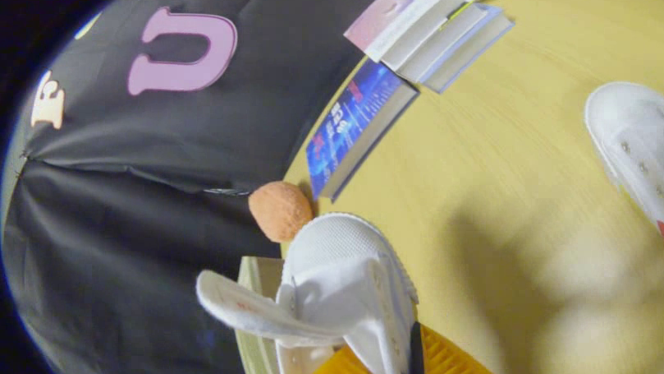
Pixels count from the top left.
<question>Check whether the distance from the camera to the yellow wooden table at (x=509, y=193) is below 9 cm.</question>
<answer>No</answer>
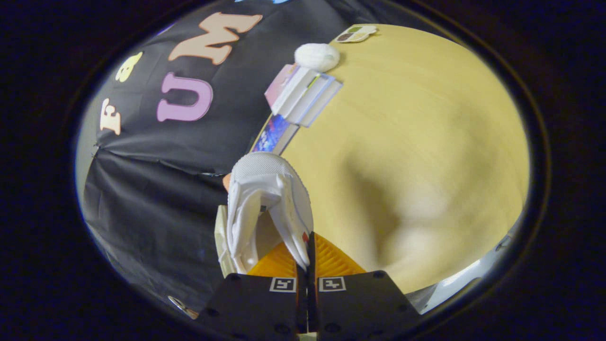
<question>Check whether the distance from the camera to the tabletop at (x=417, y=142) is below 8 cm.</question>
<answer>No</answer>
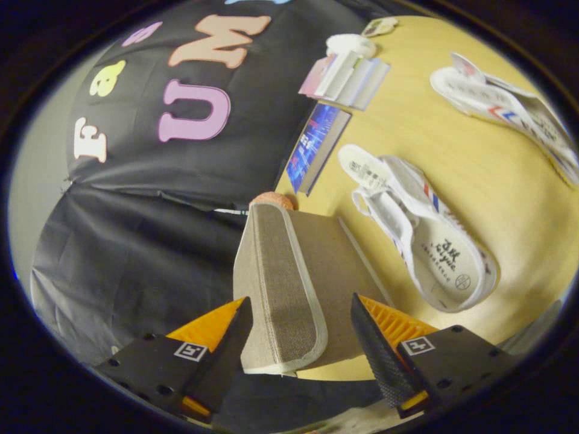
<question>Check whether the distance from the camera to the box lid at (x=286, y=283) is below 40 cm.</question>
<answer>Yes</answer>
